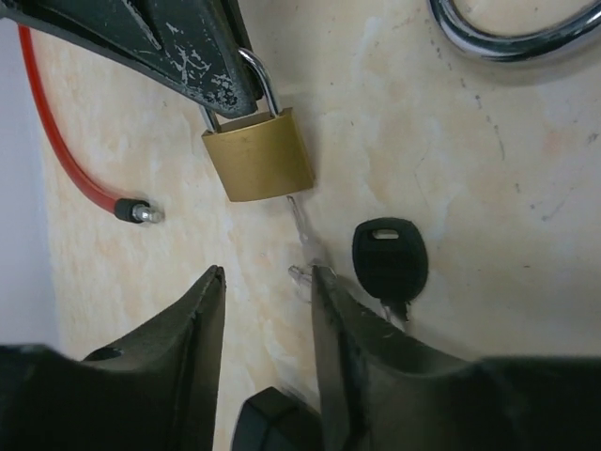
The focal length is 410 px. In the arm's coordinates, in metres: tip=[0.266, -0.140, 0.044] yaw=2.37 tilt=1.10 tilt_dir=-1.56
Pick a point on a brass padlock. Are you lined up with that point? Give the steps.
Brass padlock: at (255, 145)
Spot straight below the gripper: (323, 266)
Gap right in the image ≈ -0.011 m
Gap up in the image ≈ 0.048 m
Image right, in the arm's axes = (cos(yaw), sin(yaw)) = (cos(2.37), sin(2.37)) = (-0.717, 0.697)
Image up, in the arm's axes = (-sin(yaw), cos(yaw)) = (-0.697, -0.717)
Move = gap right × image right + gap up × image up = -0.011 × (-0.717, 0.697) + 0.048 × (-0.697, -0.717) = (-0.026, -0.042) m
New position = tip + move = (0.266, -0.140) + (-0.026, -0.042) = (0.240, -0.182) m
Distance to move = √((-0.026)² + (-0.042)²) = 0.049 m
Lined up (within 0.02 m)? 0.049 ≥ 0.02, so no
